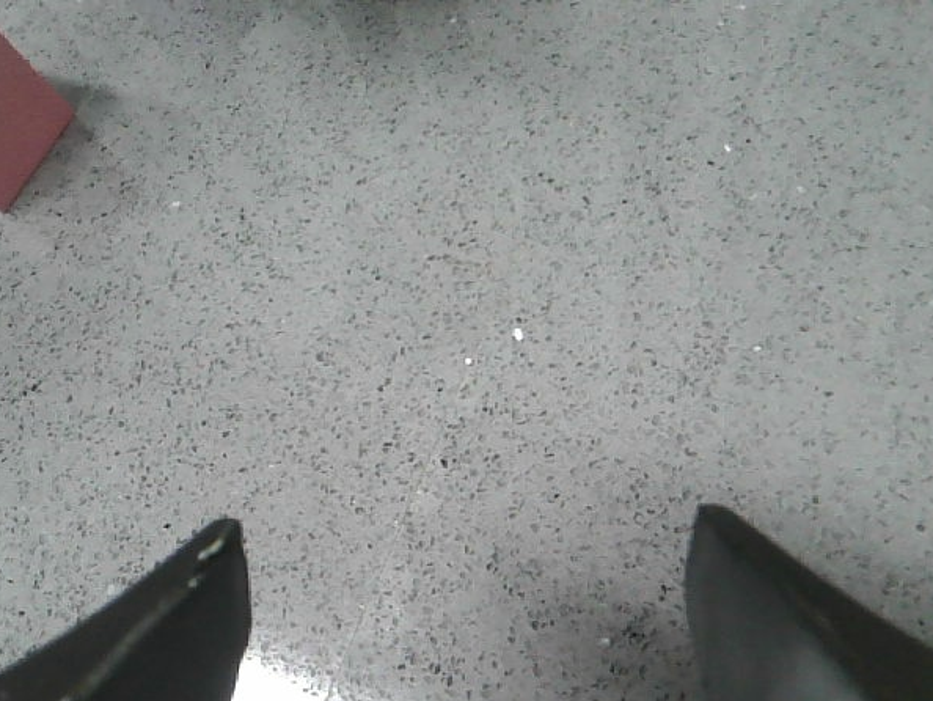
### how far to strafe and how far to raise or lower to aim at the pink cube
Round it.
Left: 20 cm and up: 5 cm.

